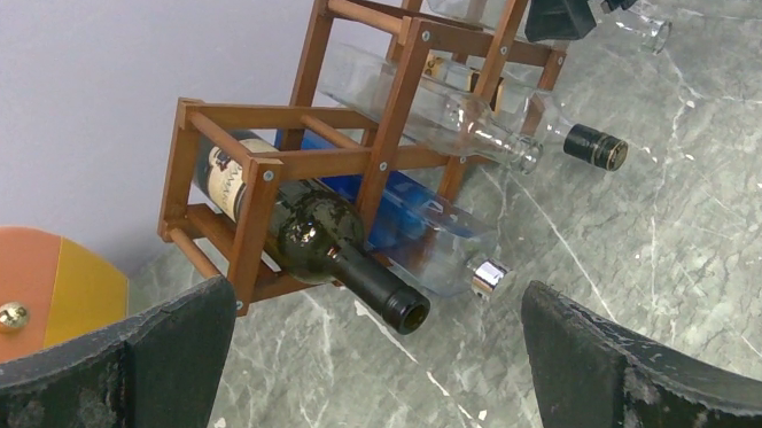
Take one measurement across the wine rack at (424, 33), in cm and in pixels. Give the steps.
Actual size ≈ 37.1 cm
Edge pixels: (158, 233), (523, 9)
Apparent size = √((523 - 158)² + (233 - 9)²) = 428 px
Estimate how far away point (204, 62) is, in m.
0.578
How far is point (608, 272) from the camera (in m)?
0.455
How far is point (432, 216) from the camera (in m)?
0.425
